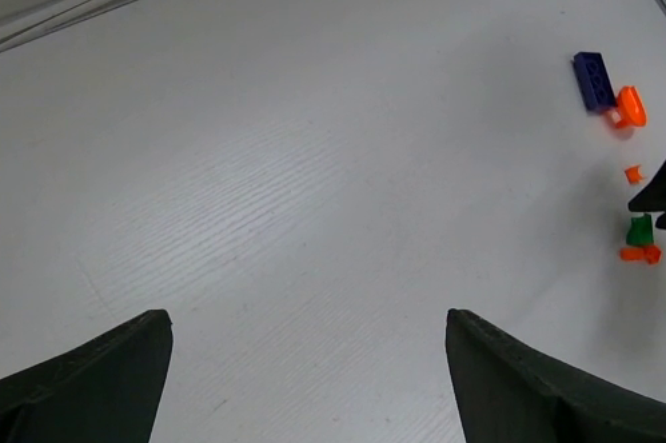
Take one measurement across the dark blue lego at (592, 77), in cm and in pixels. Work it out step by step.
Real span ≈ 6.8 cm
Edges: (584, 52), (603, 111)
Span in pixels = √((603 - 584)² + (111 - 52)²) = 62 px
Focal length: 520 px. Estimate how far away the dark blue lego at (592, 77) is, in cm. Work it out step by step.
Distance = focal length × real span / span in pixels = 520 × 6.8 / 62 = 57.0 cm
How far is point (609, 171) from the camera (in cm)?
53.3
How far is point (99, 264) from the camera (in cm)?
33.3
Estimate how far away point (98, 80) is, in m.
0.36
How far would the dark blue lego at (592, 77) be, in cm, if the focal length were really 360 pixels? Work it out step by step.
Distance = focal length × real span / span in pixels = 360 × 6.8 / 62 = 39.5 cm
